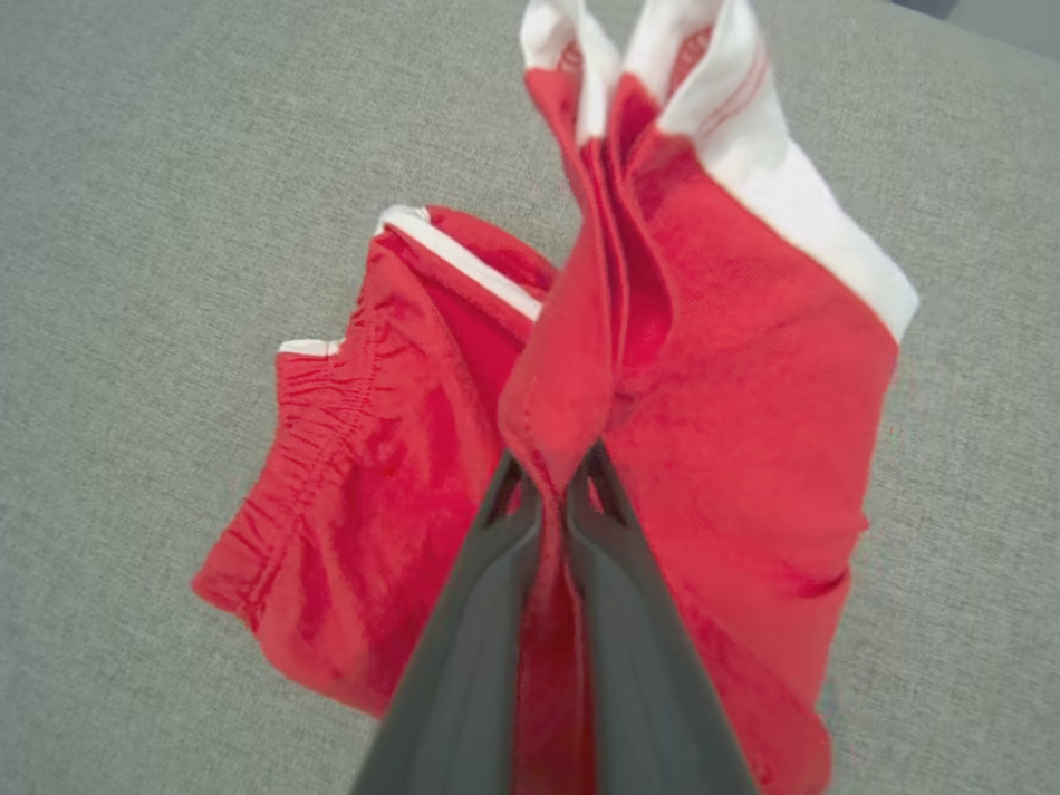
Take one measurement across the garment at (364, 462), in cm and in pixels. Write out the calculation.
Actual size: about 14.0 cm
Edge pixels: (281, 671), (464, 213)
Size in the image = sqrt((464 - 281)^2 + (671 - 213)^2) = 493 px
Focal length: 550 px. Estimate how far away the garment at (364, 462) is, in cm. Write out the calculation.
Distance from the camera = focal length * actual size / size in the image = 550 * 14.0 / 493 = 15.6 cm
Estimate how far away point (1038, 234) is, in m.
0.201
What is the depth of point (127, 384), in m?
0.195
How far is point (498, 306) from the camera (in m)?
0.154
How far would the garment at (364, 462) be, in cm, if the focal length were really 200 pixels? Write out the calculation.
Distance from the camera = focal length * actual size / size in the image = 200 * 14.0 / 493 = 5.7 cm
